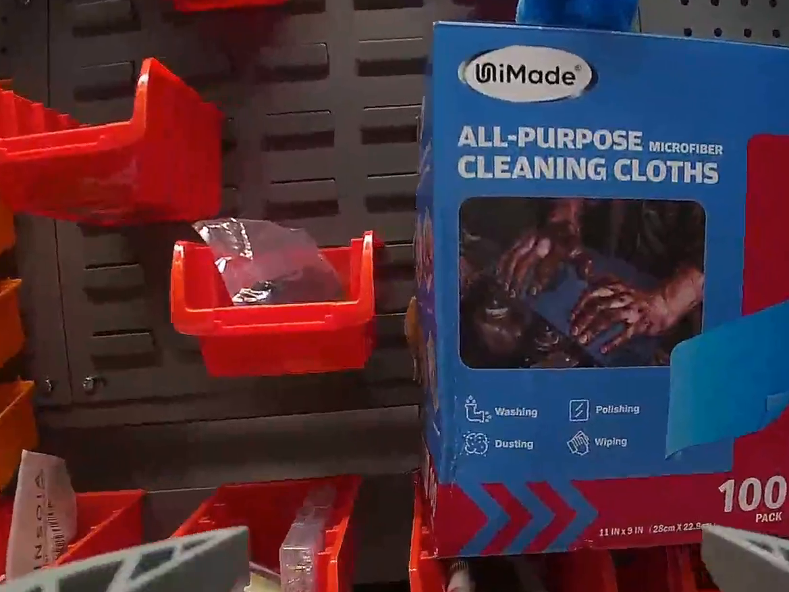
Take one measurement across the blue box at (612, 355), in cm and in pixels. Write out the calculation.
Physical size ≈ 23.2 cm
Opposite edges: (610, 545), (618, 33)
Apparent size = √((618 - 610)² + (545 - 33)²) = 512 px
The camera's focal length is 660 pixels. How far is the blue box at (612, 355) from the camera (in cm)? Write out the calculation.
Depth = focal length · physical size / apparent size = 660 · 23.2 / 512 = 29.9 cm
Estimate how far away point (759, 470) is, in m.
0.312
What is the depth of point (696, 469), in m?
0.307
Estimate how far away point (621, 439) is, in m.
0.300
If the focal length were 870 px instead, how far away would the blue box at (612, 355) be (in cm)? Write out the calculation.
Depth = focal length · physical size / apparent size = 870 · 23.2 / 512 = 39.4 cm
